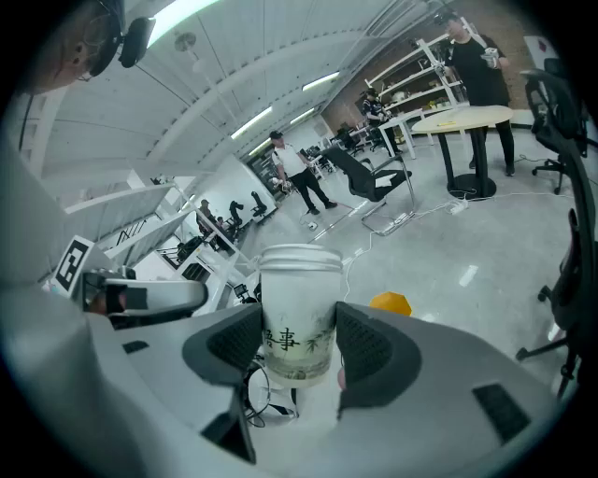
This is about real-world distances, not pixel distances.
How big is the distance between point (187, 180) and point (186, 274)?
2.713 m

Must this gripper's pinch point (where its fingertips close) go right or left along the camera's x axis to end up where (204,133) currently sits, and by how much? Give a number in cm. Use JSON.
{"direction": "left", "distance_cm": 205.0}

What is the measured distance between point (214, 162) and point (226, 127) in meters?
1.652

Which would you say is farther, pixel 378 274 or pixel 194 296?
pixel 378 274

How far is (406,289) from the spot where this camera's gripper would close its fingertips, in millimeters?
1055

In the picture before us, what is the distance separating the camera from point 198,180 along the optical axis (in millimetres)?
4339

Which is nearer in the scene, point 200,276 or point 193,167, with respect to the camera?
point 193,167

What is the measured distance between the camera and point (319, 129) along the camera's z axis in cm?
543.2

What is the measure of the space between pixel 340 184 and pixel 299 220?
54.10 inches

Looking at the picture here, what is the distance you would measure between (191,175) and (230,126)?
5.332 ft

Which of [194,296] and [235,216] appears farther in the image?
[235,216]

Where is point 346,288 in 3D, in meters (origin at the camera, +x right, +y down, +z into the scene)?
(0.399, 0.446, 1.123)

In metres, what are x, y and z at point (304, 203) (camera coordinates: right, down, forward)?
(0.135, -0.901, 3.812)

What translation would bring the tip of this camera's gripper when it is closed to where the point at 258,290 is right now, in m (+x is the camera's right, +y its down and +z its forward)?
(-0.356, 0.437, 1.069)

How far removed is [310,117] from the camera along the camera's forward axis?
5196mm

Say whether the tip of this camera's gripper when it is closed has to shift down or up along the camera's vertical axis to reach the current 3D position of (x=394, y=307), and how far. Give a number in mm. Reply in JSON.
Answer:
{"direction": "down", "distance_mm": 347}

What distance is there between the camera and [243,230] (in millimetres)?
4906

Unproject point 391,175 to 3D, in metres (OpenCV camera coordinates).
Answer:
(0.900, -0.596, 1.177)

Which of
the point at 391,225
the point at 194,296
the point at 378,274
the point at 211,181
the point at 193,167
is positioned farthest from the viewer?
the point at 211,181

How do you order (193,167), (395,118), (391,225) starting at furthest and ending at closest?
(193,167)
(395,118)
(391,225)

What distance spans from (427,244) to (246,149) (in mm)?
6078

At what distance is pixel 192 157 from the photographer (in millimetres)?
2748

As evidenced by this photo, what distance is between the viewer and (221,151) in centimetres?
373.9

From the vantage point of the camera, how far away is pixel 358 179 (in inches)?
51.19

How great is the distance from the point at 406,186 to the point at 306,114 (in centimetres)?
560.0

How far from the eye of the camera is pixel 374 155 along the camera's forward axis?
135.33 inches

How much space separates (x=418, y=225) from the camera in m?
1.080
